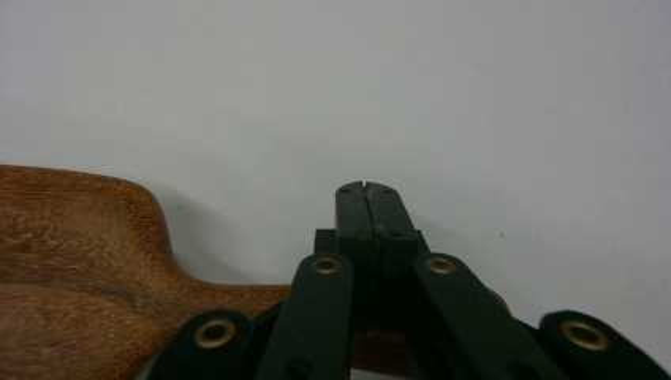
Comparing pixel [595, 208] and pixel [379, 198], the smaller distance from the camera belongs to pixel [379, 198].
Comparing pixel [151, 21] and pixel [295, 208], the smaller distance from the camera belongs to pixel [295, 208].
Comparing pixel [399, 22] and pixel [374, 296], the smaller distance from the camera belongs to pixel [374, 296].
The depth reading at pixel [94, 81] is 7.0in.
